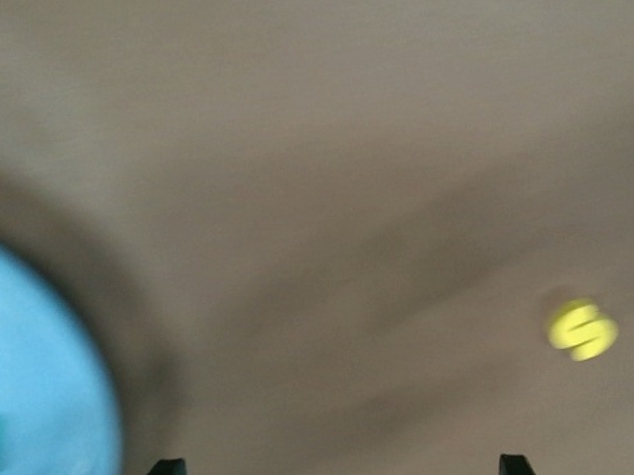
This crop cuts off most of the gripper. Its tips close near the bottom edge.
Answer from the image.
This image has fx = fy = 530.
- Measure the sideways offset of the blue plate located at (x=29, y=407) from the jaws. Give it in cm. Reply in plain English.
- Best guess: 14.1 centimetres left.
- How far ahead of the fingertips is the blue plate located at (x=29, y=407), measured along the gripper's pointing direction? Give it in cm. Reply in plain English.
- Around 6.1 centimetres to go.
